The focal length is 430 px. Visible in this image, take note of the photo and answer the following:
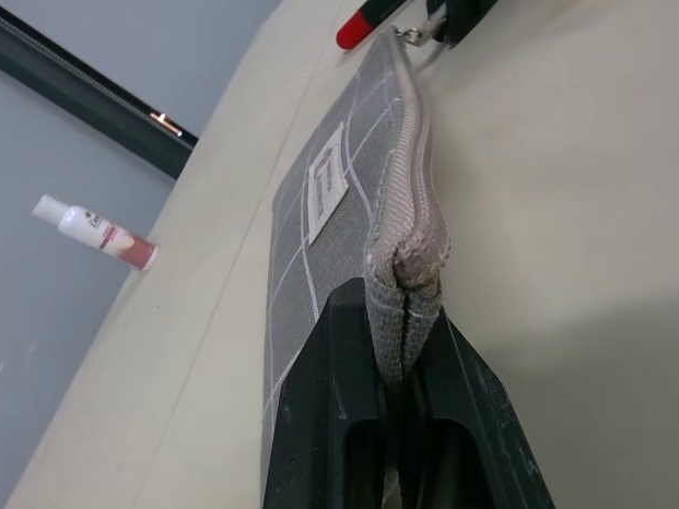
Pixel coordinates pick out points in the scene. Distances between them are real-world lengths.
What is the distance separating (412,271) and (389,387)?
0.019 meters

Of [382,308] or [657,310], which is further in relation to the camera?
[657,310]

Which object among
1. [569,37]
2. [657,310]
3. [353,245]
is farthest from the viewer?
[569,37]

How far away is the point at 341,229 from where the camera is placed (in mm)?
144

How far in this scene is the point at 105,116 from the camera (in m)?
0.852

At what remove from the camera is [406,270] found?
2.38 inches

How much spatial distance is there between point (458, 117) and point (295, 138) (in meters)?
0.191

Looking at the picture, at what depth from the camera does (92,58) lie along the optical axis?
83.8 centimetres

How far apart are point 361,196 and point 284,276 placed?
0.164 feet

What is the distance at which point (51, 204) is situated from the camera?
475 mm

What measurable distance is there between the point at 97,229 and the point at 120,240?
0.089 ft

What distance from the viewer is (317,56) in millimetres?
429

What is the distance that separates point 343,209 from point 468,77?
0.109 meters

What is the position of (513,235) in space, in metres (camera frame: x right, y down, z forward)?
(0.054, -0.006, 0.135)

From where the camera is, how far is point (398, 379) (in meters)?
0.065

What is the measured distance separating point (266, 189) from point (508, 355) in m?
0.269

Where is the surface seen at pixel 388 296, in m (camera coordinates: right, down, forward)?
(0.007, 0.006, 0.061)

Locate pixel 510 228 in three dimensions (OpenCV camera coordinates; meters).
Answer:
(0.054, -0.008, 0.137)

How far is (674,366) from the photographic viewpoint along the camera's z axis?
88 mm

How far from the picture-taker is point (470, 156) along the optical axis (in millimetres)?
171

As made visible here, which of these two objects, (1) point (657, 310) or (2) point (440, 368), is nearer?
(2) point (440, 368)

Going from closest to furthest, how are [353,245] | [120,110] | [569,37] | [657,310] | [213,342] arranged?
1. [657,310]
2. [353,245]
3. [569,37]
4. [213,342]
5. [120,110]
